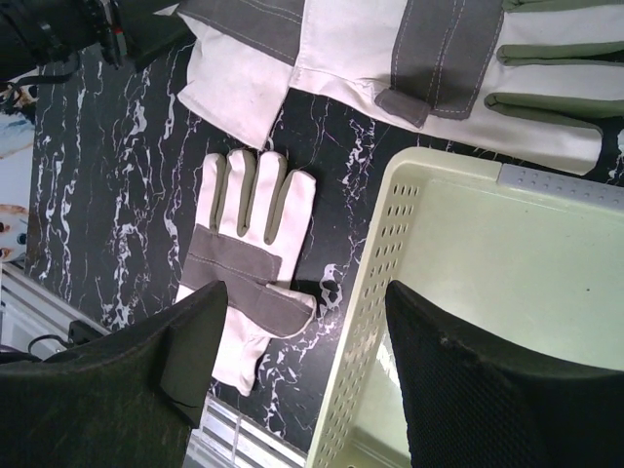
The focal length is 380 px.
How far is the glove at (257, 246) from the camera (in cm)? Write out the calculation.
Real size ≈ 25.3 cm
Edge pixels: (230, 384), (276, 153)
Size in the image = √((276 - 230)² + (384 - 153)²) = 236 px
Distance = focal length · real size / size in the image = 380 · 25.3 / 236 = 40.7 cm
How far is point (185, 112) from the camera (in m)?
0.432
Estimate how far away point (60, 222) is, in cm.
56.7
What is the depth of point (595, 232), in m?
0.259
